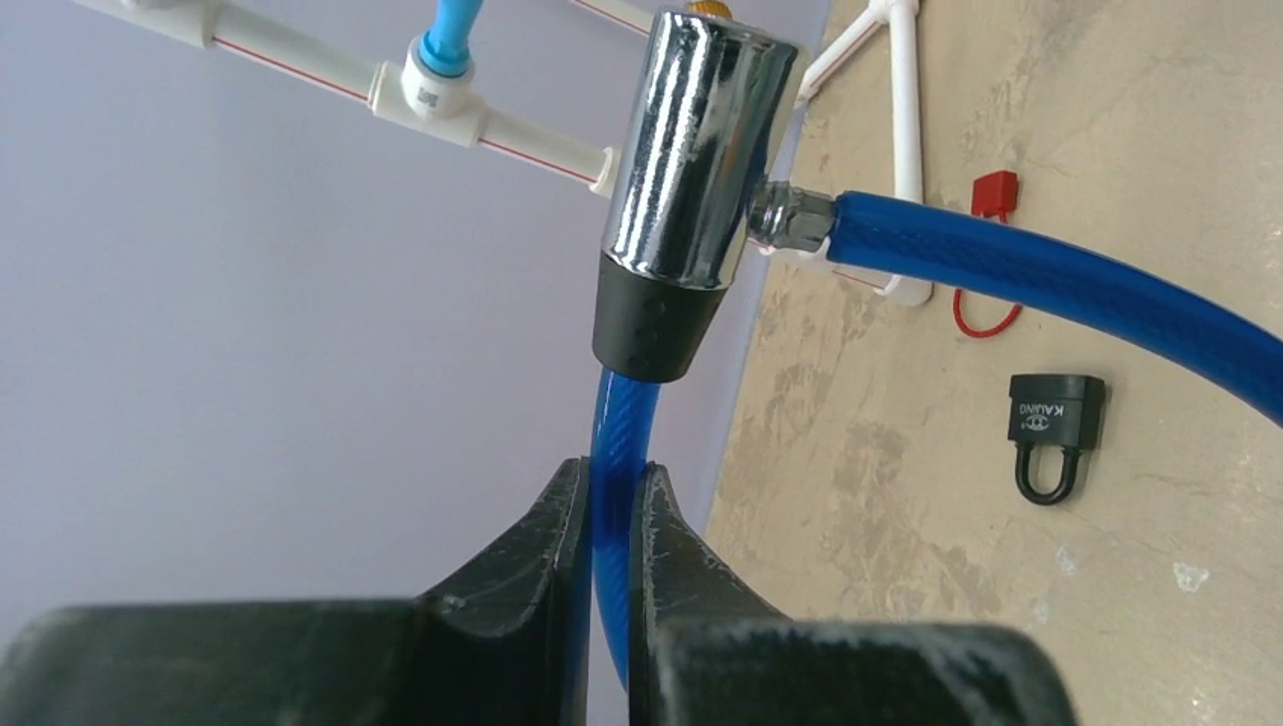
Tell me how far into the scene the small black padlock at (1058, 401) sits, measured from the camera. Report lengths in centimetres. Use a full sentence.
Along the camera's viewing axis, the small black padlock at (1058, 401) is 43 cm out.

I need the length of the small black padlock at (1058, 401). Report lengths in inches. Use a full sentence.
At full length, the small black padlock at (1058, 401) measures close to 3 in.

